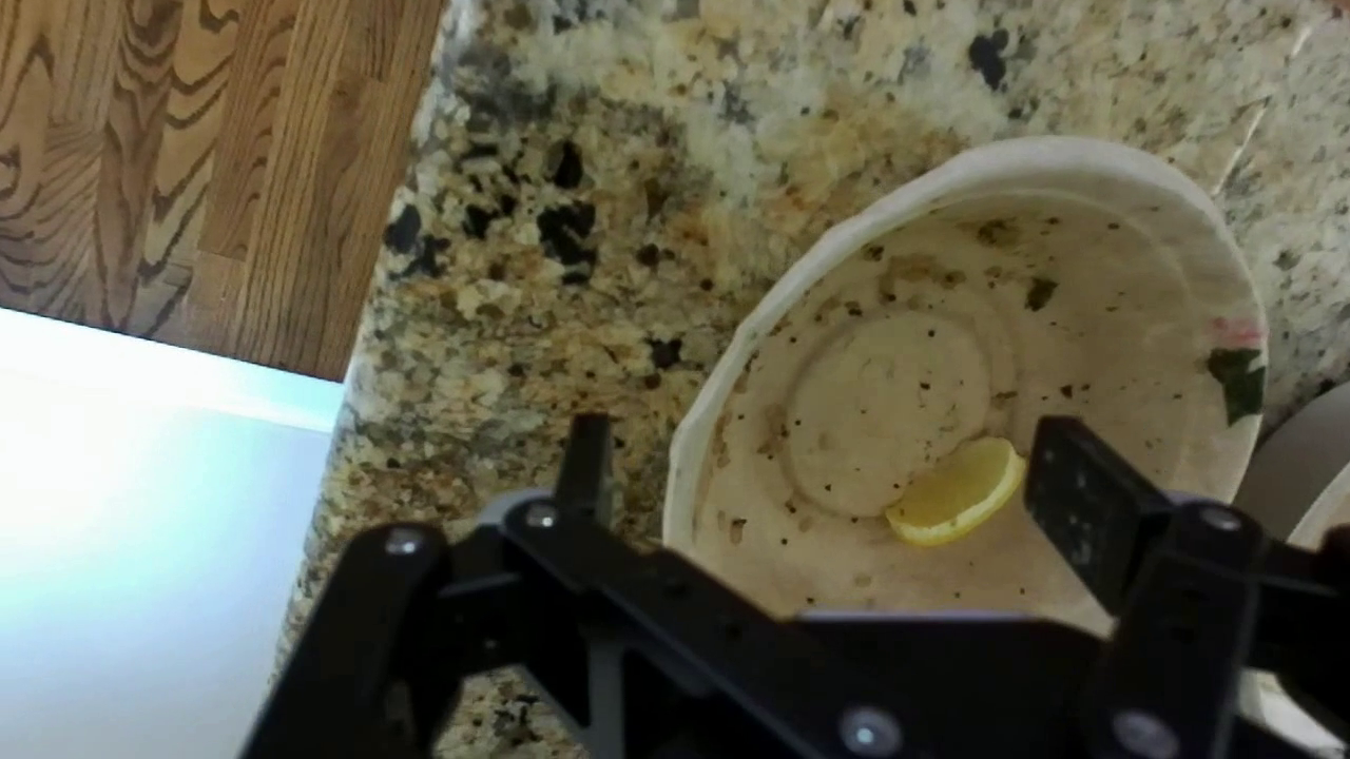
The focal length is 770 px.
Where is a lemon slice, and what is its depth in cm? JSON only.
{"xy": [953, 497], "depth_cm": 28.7}
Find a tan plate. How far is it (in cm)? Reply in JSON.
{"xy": [1028, 291], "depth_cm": 27.1}
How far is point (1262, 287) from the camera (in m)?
0.317
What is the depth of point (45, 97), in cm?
102.6
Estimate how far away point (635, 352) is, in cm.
24.6
